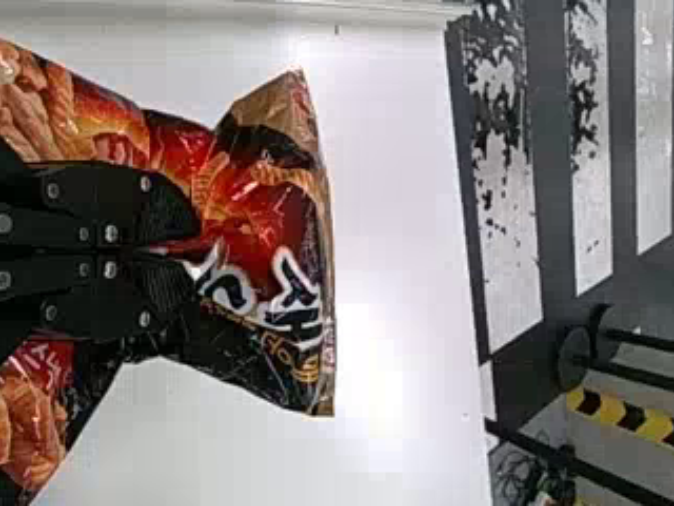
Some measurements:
Seen from the camera, pixel (434, 159) lies at a depth of 48.5 centimetres.
The nearer to the camera, of pixel (662, 70) and pixel (272, 32), is pixel (272, 32).
From the lens, pixel (392, 294) is about 46.8 centimetres away.
distance from pixel (434, 159) to pixel (496, 393) is roughly 169.2 centimetres
Checking pixel (390, 439) against pixel (496, 393), the farther from the camera turns out to be pixel (496, 393).
The straight-line distance between pixel (211, 70) and pixel (662, 70) is 319.3 centimetres.
Pixel (211, 70) appears at a camera distance of 33.8 centimetres.
The distance of pixel (392, 294) from pixel (390, 439) is about 15.8 centimetres.
